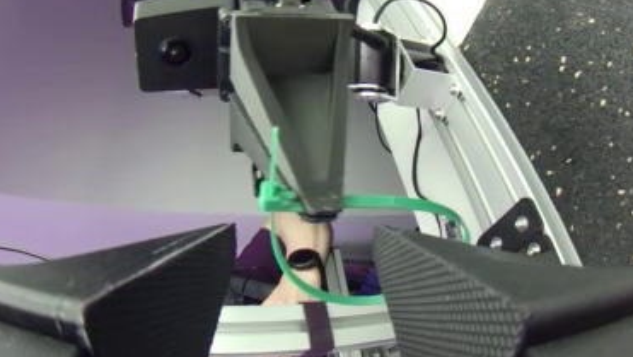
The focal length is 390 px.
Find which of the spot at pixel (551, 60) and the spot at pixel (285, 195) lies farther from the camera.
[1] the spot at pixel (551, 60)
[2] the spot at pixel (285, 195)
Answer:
1
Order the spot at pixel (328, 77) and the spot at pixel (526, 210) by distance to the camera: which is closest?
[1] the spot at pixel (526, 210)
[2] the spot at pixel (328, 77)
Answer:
2
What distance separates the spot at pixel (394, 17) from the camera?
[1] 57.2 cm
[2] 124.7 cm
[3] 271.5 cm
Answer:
1
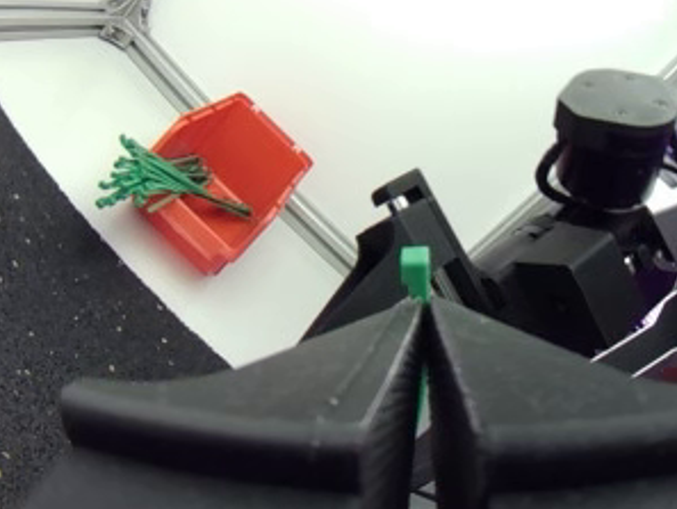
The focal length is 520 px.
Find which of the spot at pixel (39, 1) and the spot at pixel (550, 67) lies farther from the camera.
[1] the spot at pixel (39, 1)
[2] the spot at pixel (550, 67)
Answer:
2
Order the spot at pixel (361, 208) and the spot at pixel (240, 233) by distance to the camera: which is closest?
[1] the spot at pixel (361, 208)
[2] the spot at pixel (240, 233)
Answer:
2
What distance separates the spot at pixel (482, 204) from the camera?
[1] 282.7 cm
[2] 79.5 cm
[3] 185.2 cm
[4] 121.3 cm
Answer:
2
